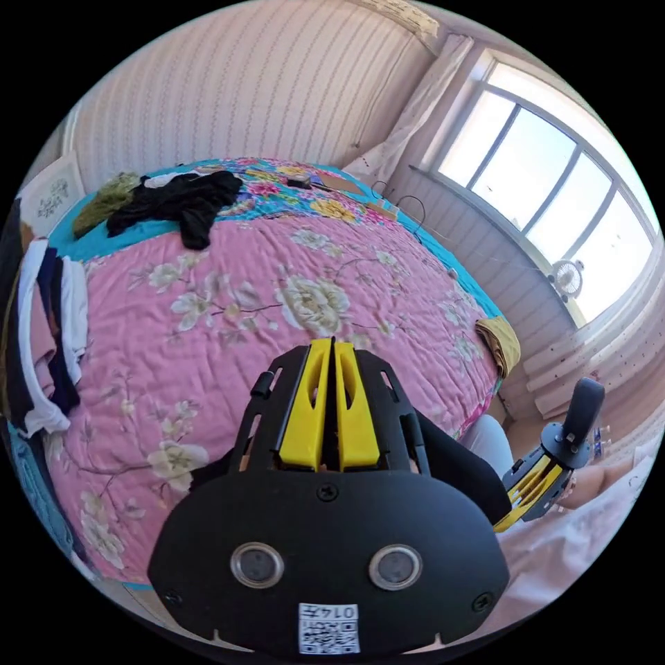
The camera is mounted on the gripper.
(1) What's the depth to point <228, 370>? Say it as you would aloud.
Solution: three hundred forty-one millimetres
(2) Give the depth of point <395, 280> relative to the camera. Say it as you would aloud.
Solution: six hundred seventy-nine millimetres
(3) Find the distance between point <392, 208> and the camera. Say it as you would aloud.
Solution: one thousand sixty-four millimetres
